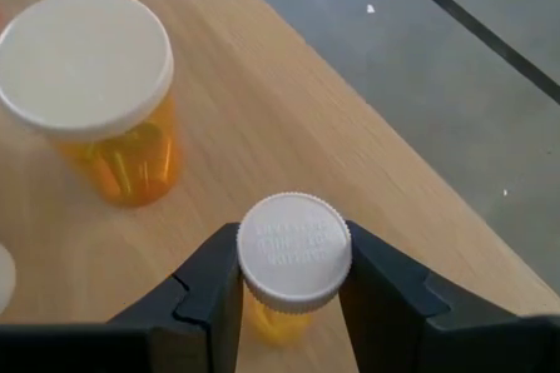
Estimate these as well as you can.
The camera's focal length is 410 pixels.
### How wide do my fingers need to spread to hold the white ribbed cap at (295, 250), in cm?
2.5 cm.

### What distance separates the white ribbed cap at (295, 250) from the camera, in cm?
8.9 cm.

